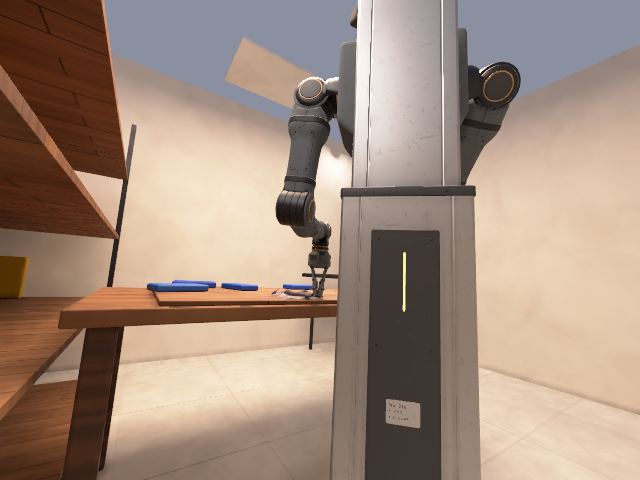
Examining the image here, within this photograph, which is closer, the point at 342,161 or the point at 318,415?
the point at 318,415

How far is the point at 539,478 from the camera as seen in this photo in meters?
1.146

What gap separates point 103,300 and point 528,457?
1874 millimetres

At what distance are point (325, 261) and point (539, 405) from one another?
6.617 feet

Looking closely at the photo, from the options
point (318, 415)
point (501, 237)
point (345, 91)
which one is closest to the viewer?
point (345, 91)

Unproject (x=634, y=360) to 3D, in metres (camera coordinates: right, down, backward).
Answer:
(2.126, 0.815, -1.837)

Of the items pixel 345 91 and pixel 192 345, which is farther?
pixel 192 345

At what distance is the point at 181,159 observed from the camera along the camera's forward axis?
257.5 centimetres

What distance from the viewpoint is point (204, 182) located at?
2.673m

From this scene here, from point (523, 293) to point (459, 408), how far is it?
261.3 cm

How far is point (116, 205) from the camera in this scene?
2.272 m

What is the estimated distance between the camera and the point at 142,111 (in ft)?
7.975

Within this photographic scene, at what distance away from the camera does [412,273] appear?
1.323ft

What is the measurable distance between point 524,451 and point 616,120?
2401mm

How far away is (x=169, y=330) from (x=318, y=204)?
2065 mm

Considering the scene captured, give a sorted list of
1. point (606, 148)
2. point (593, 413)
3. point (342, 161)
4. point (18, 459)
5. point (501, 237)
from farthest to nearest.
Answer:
point (342, 161)
point (501, 237)
point (606, 148)
point (593, 413)
point (18, 459)

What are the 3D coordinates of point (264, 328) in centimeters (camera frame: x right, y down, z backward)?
(-59.0, 94.0, -288.8)

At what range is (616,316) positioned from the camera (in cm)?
192.9

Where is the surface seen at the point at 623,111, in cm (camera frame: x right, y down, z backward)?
(225.5, -95.5, -201.9)

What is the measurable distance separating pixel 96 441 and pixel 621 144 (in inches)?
128.82

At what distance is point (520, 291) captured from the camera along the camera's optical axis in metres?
2.429

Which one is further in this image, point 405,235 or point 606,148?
point 606,148

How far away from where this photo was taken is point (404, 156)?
448mm
